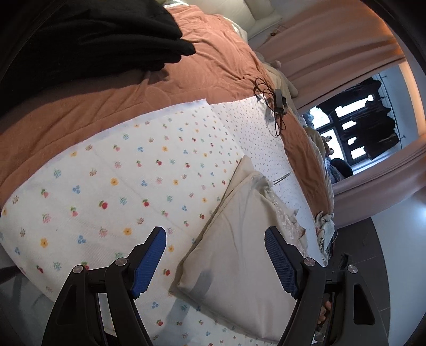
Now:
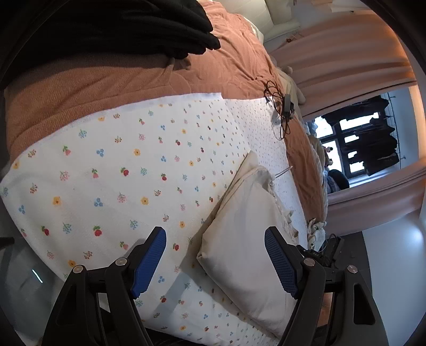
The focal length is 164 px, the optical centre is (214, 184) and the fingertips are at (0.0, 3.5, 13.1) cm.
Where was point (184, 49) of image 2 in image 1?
[157, 60]
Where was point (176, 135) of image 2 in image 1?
[157, 155]
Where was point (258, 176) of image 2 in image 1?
[253, 183]
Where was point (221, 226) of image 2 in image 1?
[215, 241]
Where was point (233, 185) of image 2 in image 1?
[226, 197]
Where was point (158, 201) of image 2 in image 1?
[142, 229]
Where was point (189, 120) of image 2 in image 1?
[171, 135]
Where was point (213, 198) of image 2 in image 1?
[205, 215]
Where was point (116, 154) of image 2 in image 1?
[93, 188]
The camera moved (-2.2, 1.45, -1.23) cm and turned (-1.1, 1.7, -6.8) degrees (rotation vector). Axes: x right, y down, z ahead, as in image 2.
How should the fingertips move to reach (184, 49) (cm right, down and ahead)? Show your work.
In image 1: (157, 60)
Lens distortion: too large to triangulate
Depth by eye ≈ 19.3 cm
Right of the camera ≈ -4.7 cm
Down from the camera ≈ -21.8 cm
Offset = (right, down, depth) - fingertips = (-4.7, -21.8, 19.3) - (0.0, 3.5, 13.1) = (-4.7, -25.3, 6.2) cm
Between the fingers? no
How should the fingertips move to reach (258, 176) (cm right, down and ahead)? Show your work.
In image 1: (253, 183)
Lens distortion: small
Without the rotation = (253, 183) rotated by (1.1, -1.7, 6.8) degrees = (248, 184)
Disparity in x = 248 - 258 = -10 px
Pixels from centre = 248 - 214 = 34 px
Depth = (focal length × move right - pixels from centre × move ahead) / disparity = (164 × (-2.2) - 34 × (-1.23)) / (-10) = (-360.8 - (-41.82)) / (-10) = -318.98 / (-10) = 31.9 cm
Right of the camera ≈ 8.8 cm
Down from the camera ≈ -1.7 cm
Offset = (right, down, depth) - fingertips = (8.8, -1.7, 31.9) - (0.0, 3.5, 13.1) = (8.8, -5.2, 18.8) cm
Between the fingers? no
